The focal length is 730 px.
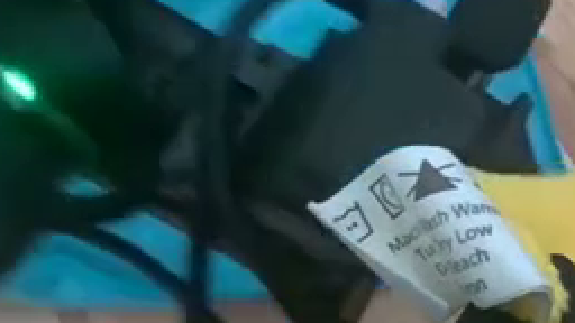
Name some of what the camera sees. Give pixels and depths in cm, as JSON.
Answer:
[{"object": "white care tag", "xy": [436, 232], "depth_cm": 9.0}]

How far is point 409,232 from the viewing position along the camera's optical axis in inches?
3.69

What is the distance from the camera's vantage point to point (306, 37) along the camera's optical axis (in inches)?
15.15

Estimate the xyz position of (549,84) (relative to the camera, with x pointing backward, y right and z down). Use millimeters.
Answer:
(-351, 131, -39)

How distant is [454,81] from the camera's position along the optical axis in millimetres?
176

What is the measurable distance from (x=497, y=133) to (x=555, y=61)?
0.623ft

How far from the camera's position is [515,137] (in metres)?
0.202

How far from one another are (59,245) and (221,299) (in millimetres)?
82

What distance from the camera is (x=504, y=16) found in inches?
8.77

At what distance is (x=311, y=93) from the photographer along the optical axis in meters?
0.176

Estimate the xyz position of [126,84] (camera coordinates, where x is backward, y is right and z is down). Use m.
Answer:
(-0.188, -0.037, -0.019)

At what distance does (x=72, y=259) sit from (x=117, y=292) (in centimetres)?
2.8

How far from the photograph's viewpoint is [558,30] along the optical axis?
366mm

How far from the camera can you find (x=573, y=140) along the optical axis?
332 mm
